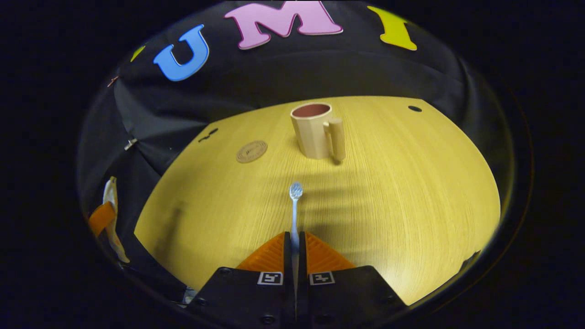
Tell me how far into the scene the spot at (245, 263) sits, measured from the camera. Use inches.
Around 3.2in.
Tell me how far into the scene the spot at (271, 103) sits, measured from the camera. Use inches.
Around 23.1in.
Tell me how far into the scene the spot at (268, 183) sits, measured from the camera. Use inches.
Around 10.7in.
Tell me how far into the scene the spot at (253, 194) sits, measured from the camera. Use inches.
Around 10.3in.
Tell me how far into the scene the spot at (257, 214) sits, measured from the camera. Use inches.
Around 8.9in.
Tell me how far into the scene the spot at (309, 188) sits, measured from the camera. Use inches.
Around 9.3in.
